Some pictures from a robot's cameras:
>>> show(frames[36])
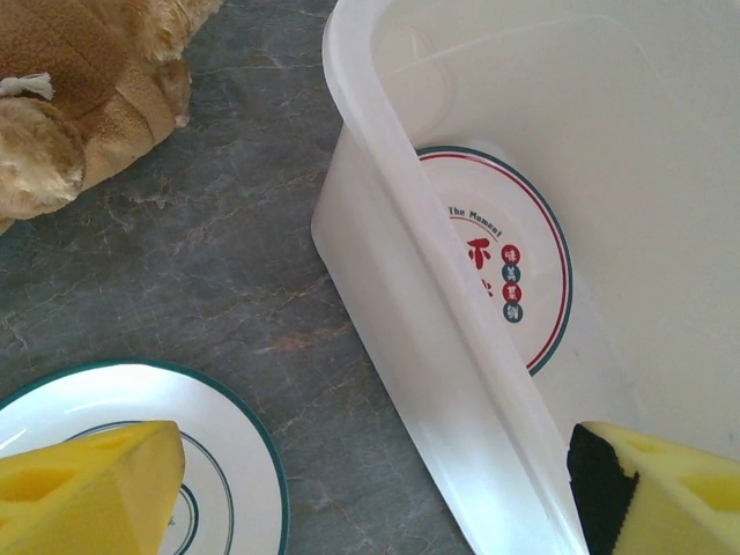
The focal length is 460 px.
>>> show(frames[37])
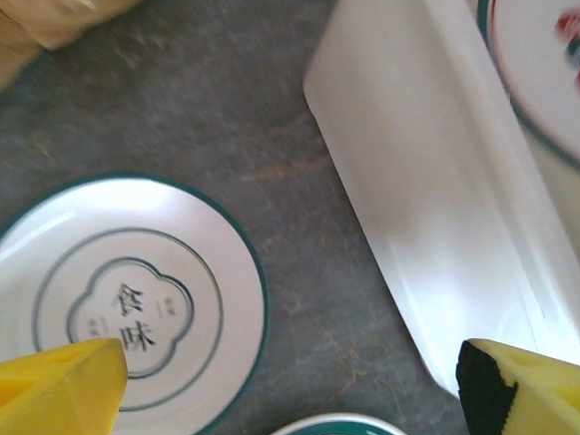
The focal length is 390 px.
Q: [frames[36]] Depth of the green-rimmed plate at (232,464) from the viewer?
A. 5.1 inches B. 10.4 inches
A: B
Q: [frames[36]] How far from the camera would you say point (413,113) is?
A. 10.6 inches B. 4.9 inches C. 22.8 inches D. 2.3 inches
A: A
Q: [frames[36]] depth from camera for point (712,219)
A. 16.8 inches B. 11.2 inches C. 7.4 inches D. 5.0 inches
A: B
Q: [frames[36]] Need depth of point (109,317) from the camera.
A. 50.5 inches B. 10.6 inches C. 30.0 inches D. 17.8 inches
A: B
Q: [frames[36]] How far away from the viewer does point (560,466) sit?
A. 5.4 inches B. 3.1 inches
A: A
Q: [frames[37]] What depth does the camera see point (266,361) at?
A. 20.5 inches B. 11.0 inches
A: B
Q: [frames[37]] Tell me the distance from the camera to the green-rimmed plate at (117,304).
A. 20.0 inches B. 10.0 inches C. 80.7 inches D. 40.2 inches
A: B
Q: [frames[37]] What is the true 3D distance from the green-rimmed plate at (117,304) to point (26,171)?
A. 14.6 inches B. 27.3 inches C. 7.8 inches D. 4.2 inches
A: D
